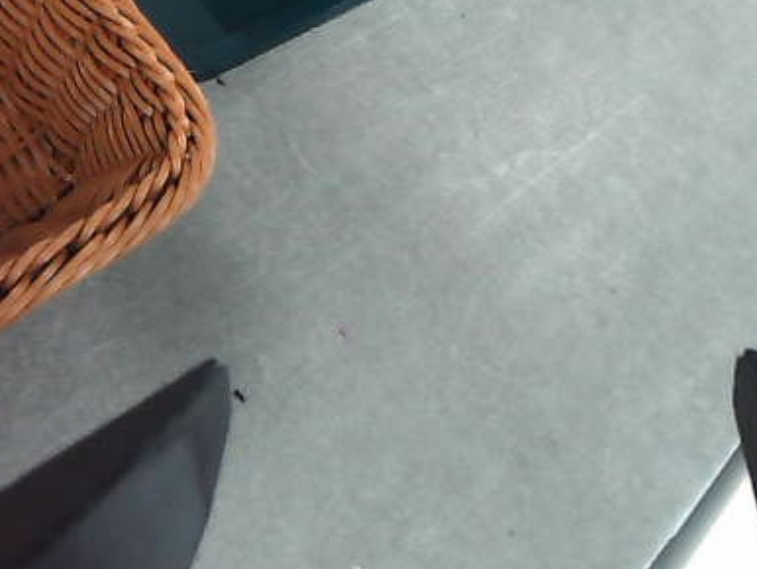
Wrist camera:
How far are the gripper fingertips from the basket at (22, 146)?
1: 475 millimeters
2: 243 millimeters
2

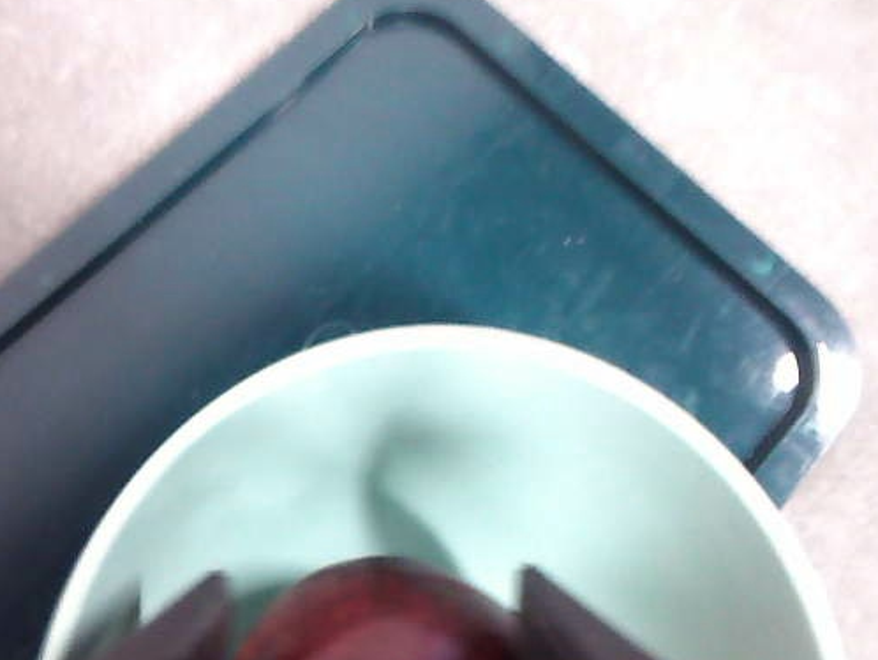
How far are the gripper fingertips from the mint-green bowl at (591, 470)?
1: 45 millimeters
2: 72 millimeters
1

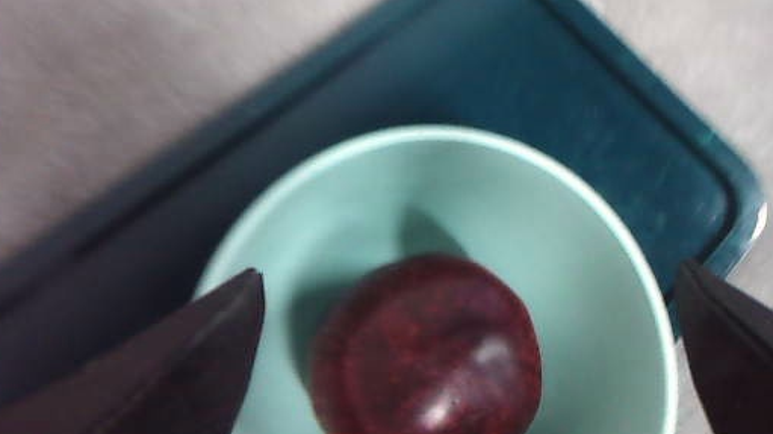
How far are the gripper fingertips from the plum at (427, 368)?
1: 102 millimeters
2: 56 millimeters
2

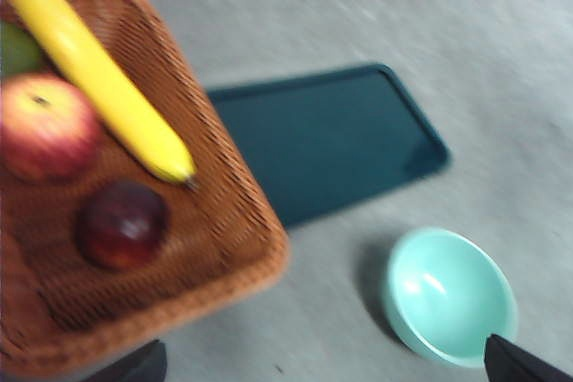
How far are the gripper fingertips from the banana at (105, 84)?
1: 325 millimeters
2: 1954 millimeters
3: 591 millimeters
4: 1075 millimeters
1

